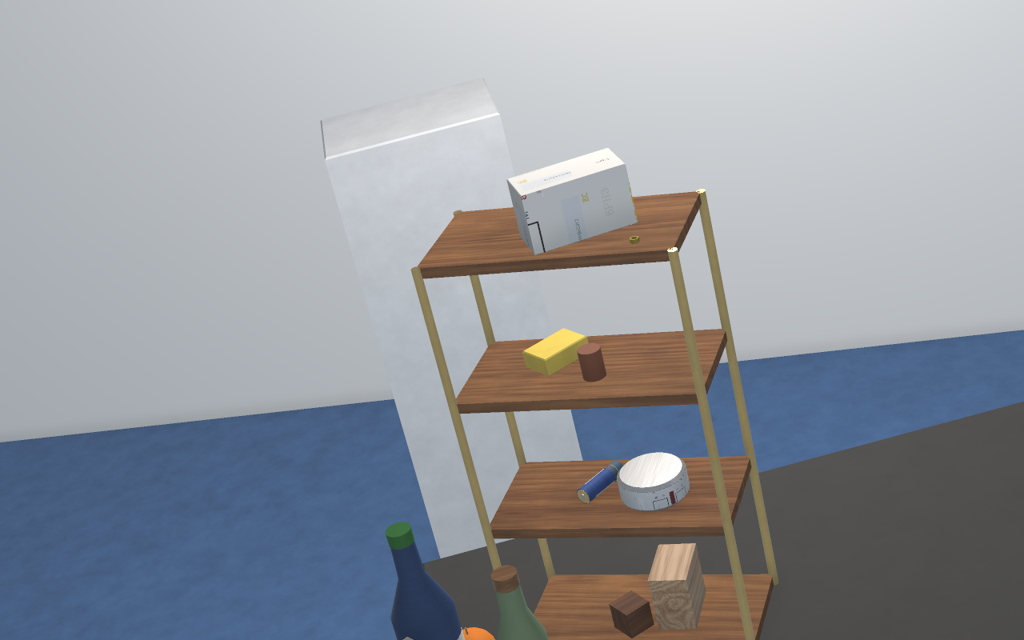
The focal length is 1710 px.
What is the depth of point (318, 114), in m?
4.321
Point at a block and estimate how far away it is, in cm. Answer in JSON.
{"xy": [631, 614], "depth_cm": 212.2}
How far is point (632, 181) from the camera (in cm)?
425.7
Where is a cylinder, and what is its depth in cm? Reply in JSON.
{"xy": [591, 362], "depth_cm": 197.6}
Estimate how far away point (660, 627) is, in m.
2.134
